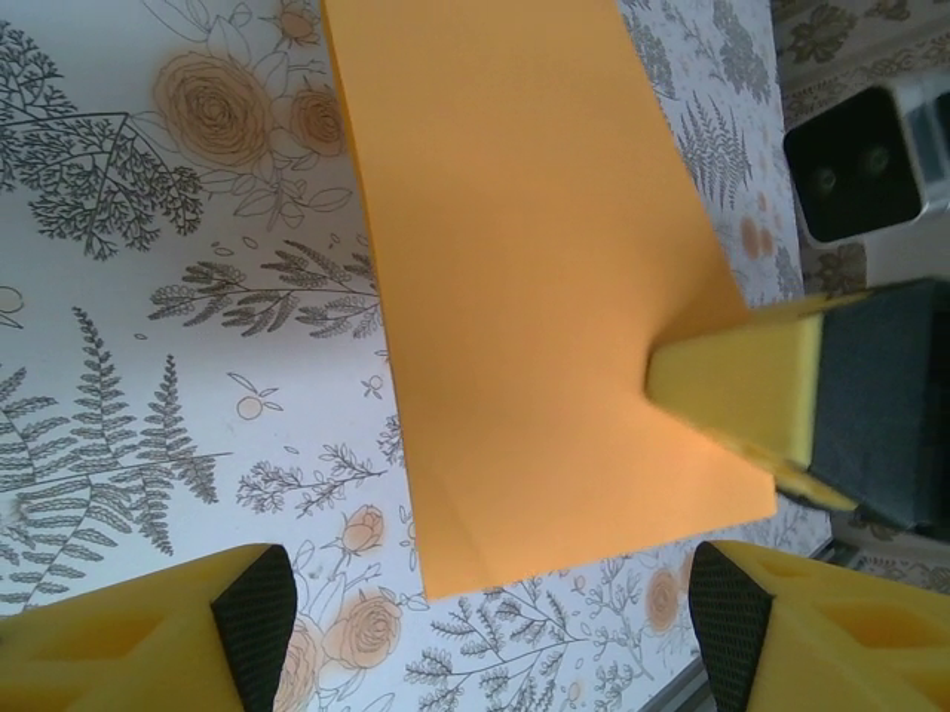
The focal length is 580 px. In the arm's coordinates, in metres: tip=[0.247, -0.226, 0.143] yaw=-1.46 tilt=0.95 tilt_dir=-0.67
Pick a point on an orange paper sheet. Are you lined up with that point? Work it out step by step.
Orange paper sheet: pixel (542, 236)
Spot straight below the gripper: (206, 512)
Error right in the picture ≈ 0.037 m
Error up in the picture ≈ 0.071 m
Picture right, in the arm's axes = (cos(yaw), sin(yaw)) = (cos(-1.46), sin(-1.46)) = (0.111, -0.994)
Picture up, in the arm's axes = (-sin(yaw), cos(yaw)) = (0.994, 0.111)
Move = error right · picture right + error up · picture up = 0.037 · (0.111, -0.994) + 0.071 · (0.994, 0.111) = (0.075, -0.029) m
New position = tip + move = (0.247, -0.226) + (0.075, -0.029) = (0.322, -0.255) m
Length of the move = √(0.075² + (-0.029)²) = 0.080 m
Lined up (within 0.02 m)? 0.080 ≥ 0.02, so no
